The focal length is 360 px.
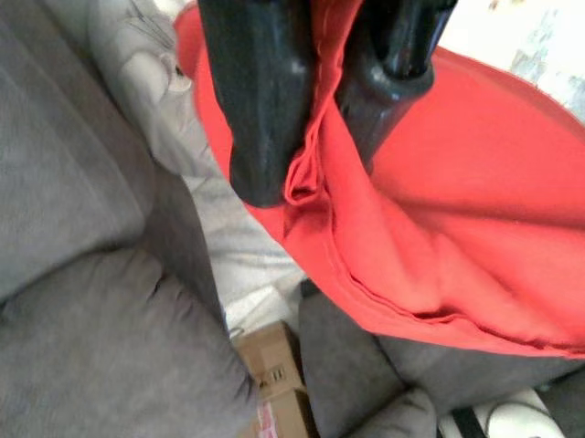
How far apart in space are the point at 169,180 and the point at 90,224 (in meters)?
0.245

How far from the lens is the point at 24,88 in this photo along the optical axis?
29.9 cm

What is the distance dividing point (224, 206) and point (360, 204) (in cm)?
84.5

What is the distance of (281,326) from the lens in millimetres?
1230

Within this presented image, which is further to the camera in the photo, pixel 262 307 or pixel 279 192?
pixel 262 307

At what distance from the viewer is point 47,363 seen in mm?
310

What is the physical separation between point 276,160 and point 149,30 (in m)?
0.558

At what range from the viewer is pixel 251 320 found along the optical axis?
1.210 m

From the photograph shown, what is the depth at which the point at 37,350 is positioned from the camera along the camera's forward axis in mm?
311

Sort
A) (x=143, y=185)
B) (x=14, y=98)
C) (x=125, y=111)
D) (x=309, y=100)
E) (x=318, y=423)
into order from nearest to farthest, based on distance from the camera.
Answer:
(x=309, y=100) → (x=14, y=98) → (x=143, y=185) → (x=125, y=111) → (x=318, y=423)

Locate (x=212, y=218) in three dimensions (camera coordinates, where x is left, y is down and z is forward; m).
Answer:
(0.209, 0.000, 0.905)

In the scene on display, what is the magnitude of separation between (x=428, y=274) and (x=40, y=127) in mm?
348

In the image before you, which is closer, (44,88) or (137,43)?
(44,88)

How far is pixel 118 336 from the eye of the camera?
316 mm

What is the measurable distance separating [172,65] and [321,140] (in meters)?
0.551

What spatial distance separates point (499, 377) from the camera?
0.906 meters

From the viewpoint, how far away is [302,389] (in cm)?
107.9

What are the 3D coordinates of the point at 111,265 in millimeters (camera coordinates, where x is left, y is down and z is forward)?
(175, 45, 339)

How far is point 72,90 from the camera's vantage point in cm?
35.1

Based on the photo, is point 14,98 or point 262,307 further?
point 262,307

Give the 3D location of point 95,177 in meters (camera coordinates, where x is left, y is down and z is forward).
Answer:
(0.198, -0.041, 0.354)

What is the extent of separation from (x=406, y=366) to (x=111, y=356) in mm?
734

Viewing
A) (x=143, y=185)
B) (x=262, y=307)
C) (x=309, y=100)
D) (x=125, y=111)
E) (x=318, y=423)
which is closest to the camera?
(x=309, y=100)
